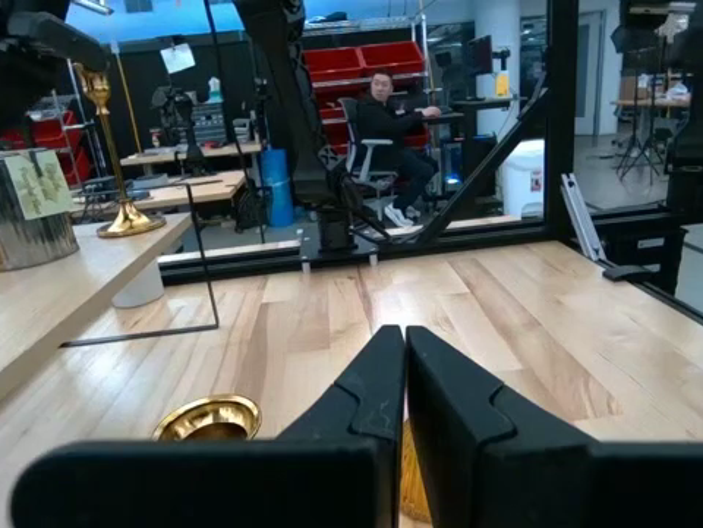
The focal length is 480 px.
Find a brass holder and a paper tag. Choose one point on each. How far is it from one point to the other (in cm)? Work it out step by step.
Brass holder: pixel (131, 225), depth ≈ 47.4 cm
Paper tag: pixel (43, 191), depth ≈ 39.0 cm
Offset in the image plane ≈ 3.9 cm
Depth offset = 47.4 − 39.0 = 8.4 cm
Straight-line distance = √(offset in the image plane² + depth offset²) = √(3.9² + 8.4²) = 9.3 cm
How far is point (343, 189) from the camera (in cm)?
72.1
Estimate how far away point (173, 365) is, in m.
0.510
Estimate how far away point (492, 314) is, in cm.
55.2
